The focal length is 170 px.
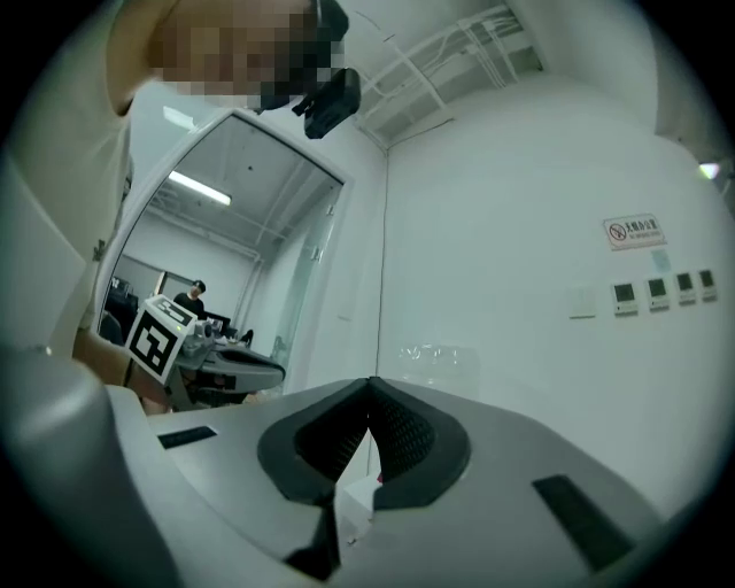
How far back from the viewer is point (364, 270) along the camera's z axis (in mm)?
1077

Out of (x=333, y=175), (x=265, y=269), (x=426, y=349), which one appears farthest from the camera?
(x=265, y=269)

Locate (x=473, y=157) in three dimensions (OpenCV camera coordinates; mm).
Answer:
(593, -762, 735)

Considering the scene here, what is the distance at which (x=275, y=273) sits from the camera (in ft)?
10.193

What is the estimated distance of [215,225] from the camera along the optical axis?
319.0cm

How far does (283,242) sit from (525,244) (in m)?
4.110

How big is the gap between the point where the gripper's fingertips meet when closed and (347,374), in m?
0.882

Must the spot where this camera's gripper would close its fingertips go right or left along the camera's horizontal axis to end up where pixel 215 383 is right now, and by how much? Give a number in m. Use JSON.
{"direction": "left", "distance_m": 0.163}

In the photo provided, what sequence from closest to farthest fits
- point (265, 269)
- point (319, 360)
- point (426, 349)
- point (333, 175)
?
point (426, 349)
point (319, 360)
point (333, 175)
point (265, 269)

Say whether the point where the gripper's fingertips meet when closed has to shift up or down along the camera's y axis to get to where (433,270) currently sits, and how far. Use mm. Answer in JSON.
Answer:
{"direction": "up", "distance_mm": 156}

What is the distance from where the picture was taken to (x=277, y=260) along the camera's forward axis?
3.423 metres

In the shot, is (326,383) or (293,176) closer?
(326,383)

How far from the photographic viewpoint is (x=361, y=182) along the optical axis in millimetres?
1204

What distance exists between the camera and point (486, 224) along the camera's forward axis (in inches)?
24.11

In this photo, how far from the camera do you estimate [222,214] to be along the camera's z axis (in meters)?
3.182

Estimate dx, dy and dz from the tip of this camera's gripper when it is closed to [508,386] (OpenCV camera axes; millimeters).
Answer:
(432, 229, 297)

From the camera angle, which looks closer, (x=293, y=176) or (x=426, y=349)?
(x=426, y=349)

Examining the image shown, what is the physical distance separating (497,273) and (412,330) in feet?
1.305

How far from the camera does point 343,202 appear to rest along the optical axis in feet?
3.525

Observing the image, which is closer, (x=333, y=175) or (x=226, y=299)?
(x=333, y=175)

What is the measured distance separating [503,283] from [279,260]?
3575mm

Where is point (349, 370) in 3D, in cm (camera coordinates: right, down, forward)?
(-9.9, 41.6, 89.2)

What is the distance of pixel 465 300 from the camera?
0.595 m

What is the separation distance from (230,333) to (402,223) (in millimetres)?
4215

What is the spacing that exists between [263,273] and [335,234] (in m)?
3.881

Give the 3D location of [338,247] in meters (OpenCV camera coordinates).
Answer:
(-0.177, -0.275, 1.004)

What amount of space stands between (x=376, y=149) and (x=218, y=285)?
4.247 metres
